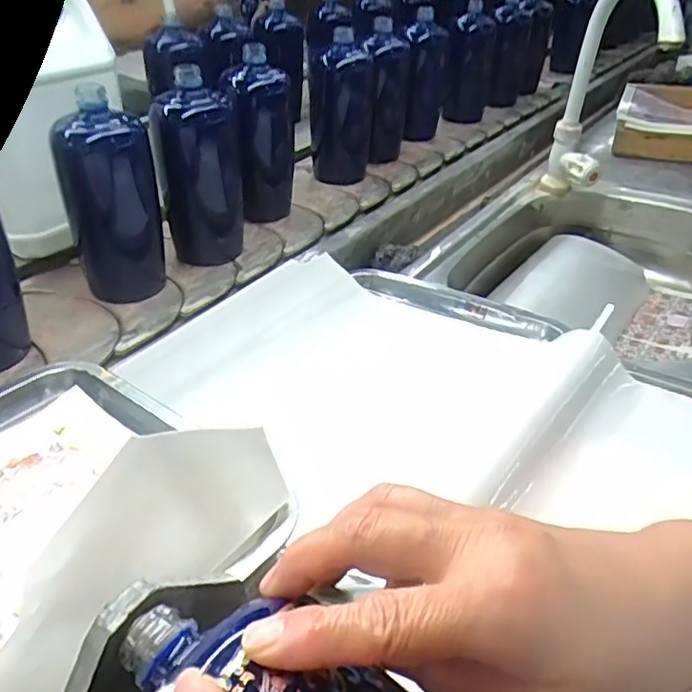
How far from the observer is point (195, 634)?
0.235 metres

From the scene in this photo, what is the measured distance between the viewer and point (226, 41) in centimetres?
98.8

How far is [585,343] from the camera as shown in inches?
22.00

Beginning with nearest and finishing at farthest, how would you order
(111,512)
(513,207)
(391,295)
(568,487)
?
1. (111,512)
2. (568,487)
3. (391,295)
4. (513,207)

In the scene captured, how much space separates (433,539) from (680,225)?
86.2 centimetres

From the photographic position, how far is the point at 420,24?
100.4 cm

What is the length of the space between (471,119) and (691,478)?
3.083 feet

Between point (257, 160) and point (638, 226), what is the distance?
56.3 centimetres

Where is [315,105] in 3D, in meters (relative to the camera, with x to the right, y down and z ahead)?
(-0.042, -0.325, 0.859)

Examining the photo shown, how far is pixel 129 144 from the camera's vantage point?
22.26 inches

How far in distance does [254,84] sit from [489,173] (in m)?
0.492

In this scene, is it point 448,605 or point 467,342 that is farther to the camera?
point 467,342

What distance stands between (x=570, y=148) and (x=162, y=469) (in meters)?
0.847

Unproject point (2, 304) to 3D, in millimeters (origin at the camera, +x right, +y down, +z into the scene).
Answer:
(-284, -34, 525)

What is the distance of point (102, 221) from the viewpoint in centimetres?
59.3

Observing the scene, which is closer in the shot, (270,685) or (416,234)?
(270,685)

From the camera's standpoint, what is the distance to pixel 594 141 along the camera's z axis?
131.8 cm

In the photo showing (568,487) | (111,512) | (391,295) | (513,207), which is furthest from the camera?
(513,207)

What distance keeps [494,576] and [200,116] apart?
550mm

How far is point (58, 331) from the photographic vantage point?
1.911 ft

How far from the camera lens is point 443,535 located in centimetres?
21.3

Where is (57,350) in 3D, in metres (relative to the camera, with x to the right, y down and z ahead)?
(-0.254, 0.004, 0.562)

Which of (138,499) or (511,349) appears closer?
(138,499)
